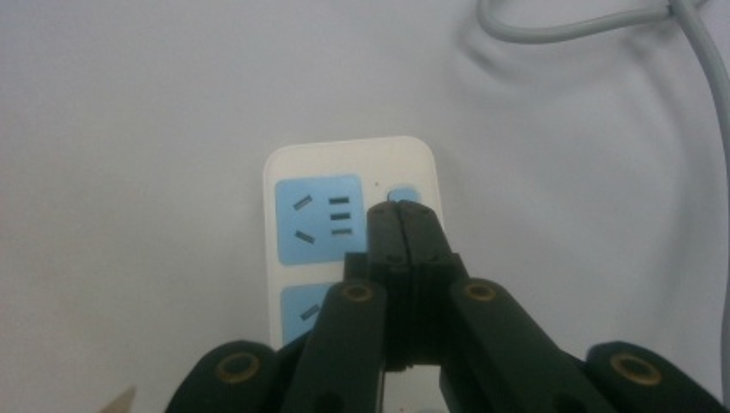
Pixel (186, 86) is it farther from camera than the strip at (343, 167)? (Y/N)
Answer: Y
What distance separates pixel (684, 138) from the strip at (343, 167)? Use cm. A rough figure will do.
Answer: 18 cm
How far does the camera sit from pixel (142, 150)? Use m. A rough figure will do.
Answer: 0.18 m
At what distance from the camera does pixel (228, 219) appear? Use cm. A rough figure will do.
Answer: 18 cm
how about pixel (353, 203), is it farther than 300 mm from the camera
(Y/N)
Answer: N
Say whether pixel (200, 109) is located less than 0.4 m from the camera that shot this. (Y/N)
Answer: Y
